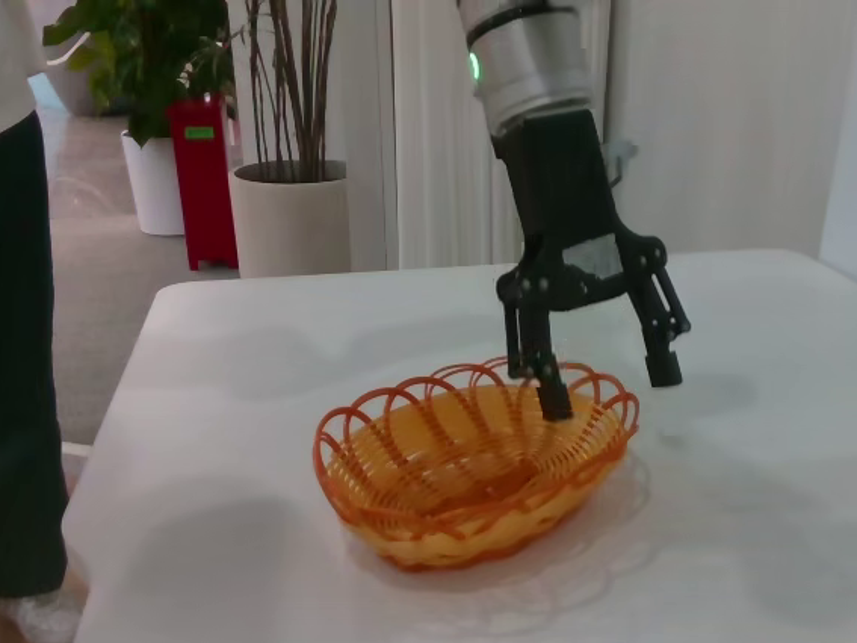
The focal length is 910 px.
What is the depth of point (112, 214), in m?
3.918
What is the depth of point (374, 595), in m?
0.390
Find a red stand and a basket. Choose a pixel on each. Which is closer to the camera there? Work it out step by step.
Red stand: at (203, 174), depth ≈ 306.3 cm
Basket: at (472, 468), depth ≈ 48.3 cm
Compare the depths: 48.3 < 306.3
Closer: basket
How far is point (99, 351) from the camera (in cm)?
249.9
